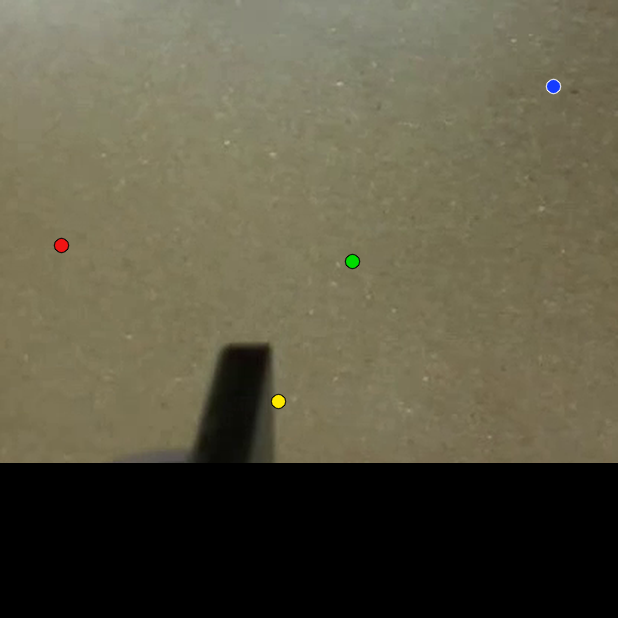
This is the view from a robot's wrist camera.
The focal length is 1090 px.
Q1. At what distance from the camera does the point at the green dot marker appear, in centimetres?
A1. Roughly 103.8 centimeters

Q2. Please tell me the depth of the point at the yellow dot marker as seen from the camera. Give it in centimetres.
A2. Roughly 109.1 centimeters

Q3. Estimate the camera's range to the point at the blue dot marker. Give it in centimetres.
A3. Roughly 96.4 centimeters

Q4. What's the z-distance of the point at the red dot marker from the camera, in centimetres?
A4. Roughly 108.4 centimeters

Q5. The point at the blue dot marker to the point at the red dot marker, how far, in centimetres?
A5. Roughly 49.6 centimeters

